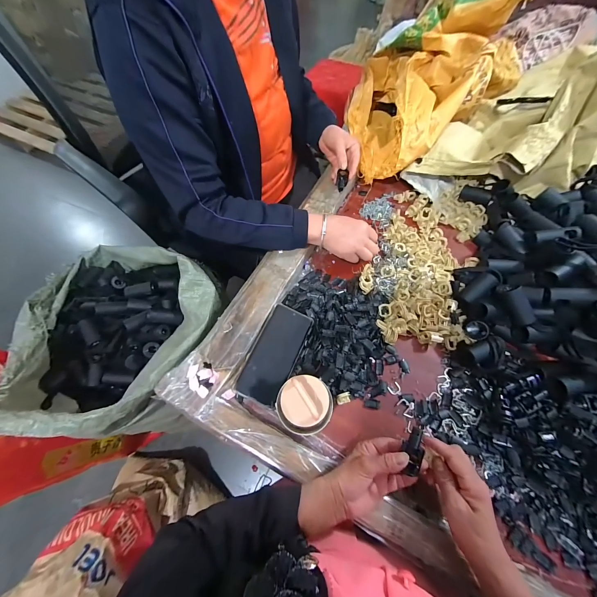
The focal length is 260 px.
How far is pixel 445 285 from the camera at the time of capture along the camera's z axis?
47.8 cm

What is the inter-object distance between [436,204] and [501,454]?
50.8 centimetres

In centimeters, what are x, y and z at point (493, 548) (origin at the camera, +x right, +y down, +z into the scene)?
(20.5, 26.2, 27.0)

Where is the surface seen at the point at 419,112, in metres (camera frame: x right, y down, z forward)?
(0.251, -0.388, 0.535)

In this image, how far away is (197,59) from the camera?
349 millimetres

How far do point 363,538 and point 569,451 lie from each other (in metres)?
0.301

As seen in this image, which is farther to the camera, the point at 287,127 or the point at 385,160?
the point at 385,160

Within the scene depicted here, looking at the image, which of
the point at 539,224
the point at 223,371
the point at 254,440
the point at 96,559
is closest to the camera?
the point at 254,440

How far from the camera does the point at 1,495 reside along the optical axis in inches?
19.95

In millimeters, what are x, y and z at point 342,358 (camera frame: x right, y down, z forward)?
(73, 99, 422)

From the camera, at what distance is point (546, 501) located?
0.344 meters

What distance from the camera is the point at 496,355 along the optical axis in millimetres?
418

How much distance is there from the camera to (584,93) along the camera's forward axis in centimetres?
45.5

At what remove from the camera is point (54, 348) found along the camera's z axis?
56.7 centimetres

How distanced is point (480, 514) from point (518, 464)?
0.135 metres

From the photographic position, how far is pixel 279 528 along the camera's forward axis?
29.1 centimetres

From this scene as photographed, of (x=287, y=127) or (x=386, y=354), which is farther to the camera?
(x=287, y=127)

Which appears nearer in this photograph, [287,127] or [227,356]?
[227,356]

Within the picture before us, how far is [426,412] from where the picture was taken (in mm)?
407

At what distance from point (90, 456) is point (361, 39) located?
214.3cm

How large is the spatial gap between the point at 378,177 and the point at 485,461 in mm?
586

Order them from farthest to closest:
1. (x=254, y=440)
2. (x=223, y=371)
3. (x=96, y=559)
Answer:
(x=96, y=559) → (x=223, y=371) → (x=254, y=440)

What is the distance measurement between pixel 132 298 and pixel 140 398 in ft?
0.754
